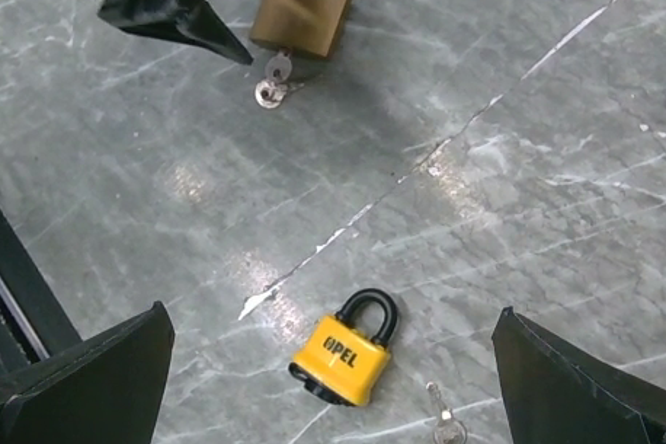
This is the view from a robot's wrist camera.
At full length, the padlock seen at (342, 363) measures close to 0.070 m.
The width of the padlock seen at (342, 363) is 0.044 m.
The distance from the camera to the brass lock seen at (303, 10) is 0.360 m.
